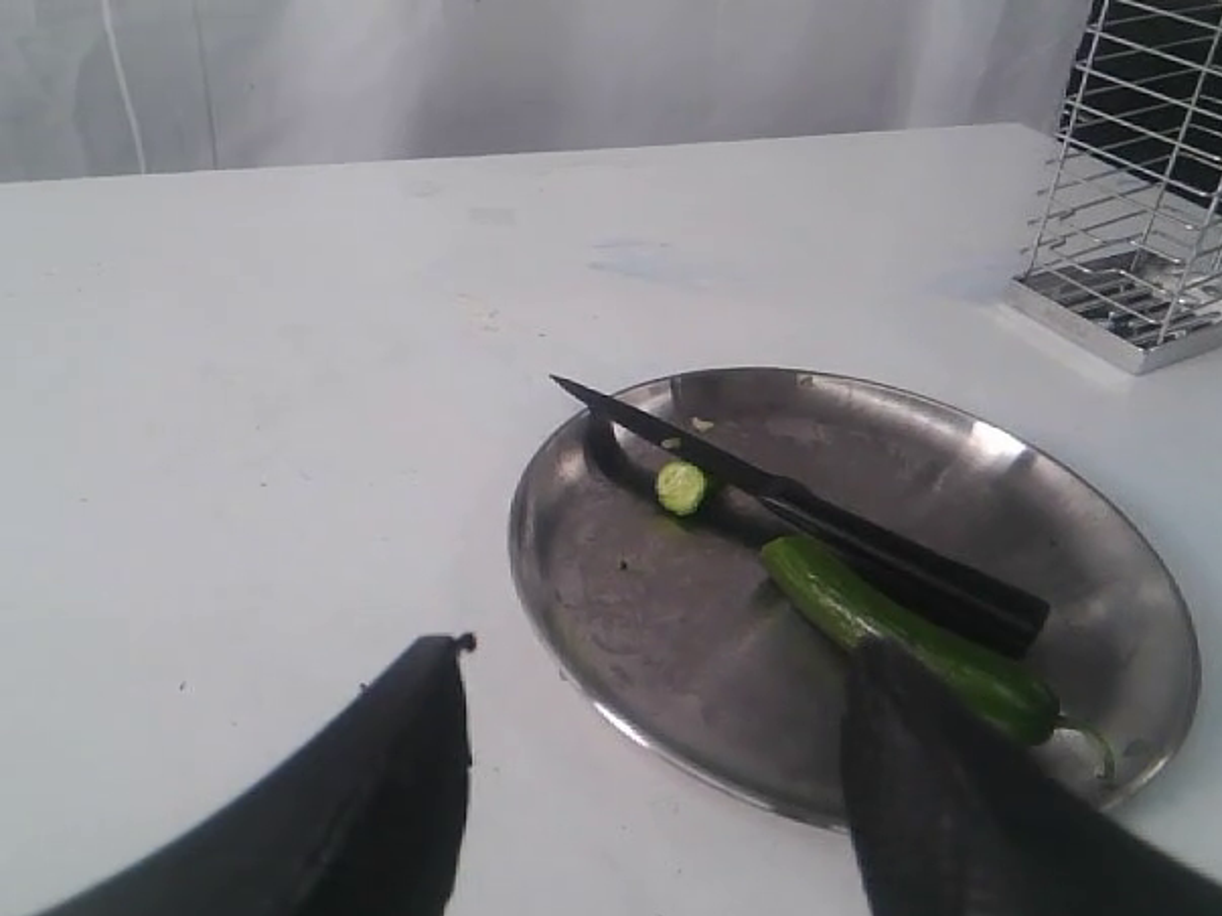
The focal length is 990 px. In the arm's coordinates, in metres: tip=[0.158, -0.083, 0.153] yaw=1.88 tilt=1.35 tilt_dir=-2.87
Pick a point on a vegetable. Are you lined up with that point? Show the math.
Vegetable: pixel (821, 584)
Spot straight below the gripper: below the image
Gap right in the image ~ 0.078 m
Gap up in the image ~ 0.176 m
Image right, in the arm's axes = (cos(yaw), sin(yaw)) = (cos(1.88), sin(1.88)) = (-0.304, 0.953)
Image up, in the arm's axes = (-sin(yaw), cos(yaw)) = (-0.953, -0.304)
Move = gap right * image right + gap up * image up = 0.078 * (-0.304, 0.953) + 0.176 * (-0.953, -0.304) = (-0.191, 0.021) m
Target = tip + move = (0.158, -0.083) + (-0.191, 0.021) = (-0.033, -0.062) m
Distance to move = sqrt((-0.191)**2 + 0.021**2) = 0.192 m
Lined up (within 0.02 m)? 0.192 >= 0.02, so no
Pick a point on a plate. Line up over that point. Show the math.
Plate: pixel (1095, 546)
Spot straight below the gripper: below the image
Gap right in the image ~ 0.191 m
Gap up in the image ~ 0.218 m
Image right, in the arm's axes = (cos(yaw), sin(yaw)) = (cos(1.88), sin(1.88)) = (-0.304, 0.953)
Image up, in the arm's axes = (-sin(yaw), cos(yaw)) = (-0.953, -0.304)
Move = gap right * image right + gap up * image up = 0.191 * (-0.304, 0.953) + 0.218 * (-0.953, -0.304) = (-0.266, 0.116) m
Target = tip + move = (0.158, -0.083) + (-0.266, 0.116) = (-0.108, 0.033) m
Distance to move = sqrt((-0.266)**2 + 0.116**2) = 0.290 m
Already lined up (within 0.02 m)? 0.290 >= 0.02, so no
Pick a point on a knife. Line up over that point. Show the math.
Knife: pixel (852, 538)
Spot straight below the gripper: below the image
Gap right in the image ~ 0.095 m
Gap up in the image ~ 0.208 m
Image right, in the arm's axes = (cos(yaw), sin(yaw)) = (cos(1.88), sin(1.88)) = (-0.304, 0.953)
Image up, in the arm's axes = (-sin(yaw), cos(yaw)) = (-0.953, -0.304)
Move = gap right * image right + gap up * image up = 0.095 * (-0.304, 0.953) + 0.208 * (-0.953, -0.304) = (-0.227, 0.027) m
Target = tip + move = (0.158, -0.083) + (-0.227, 0.027) = (-0.069, -0.056) m
Distance to move = sqrt((-0.227)**2 + 0.027**2) = 0.229 m
Already lined up (within 0.02 m)? 0.229 >= 0.02, so no
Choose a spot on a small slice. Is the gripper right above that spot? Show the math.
Small slice: pixel (679, 487)
Spot straight below the gripper: below the image
Gap right in the image ~ 0.032 m
Gap up in the image ~ 0.236 m
Image right, in the arm's axes = (cos(yaw), sin(yaw)) = (cos(1.88), sin(1.88)) = (-0.304, 0.953)
Image up, in the arm's axes = (-sin(yaw), cos(yaw)) = (-0.953, -0.304)
Move = gap right * image right + gap up * image up = 0.032 * (-0.304, 0.953) + 0.236 * (-0.953, -0.304) = (-0.235, -0.041) m
Target = tip + move = (0.158, -0.083) + (-0.235, -0.041) = (-0.077, -0.124) m
Distance to move = sqrt((-0.235)**2 + (-0.041)**2) = 0.239 m
Lined up (within 0.02 m)? 0.239 >= 0.02, so no
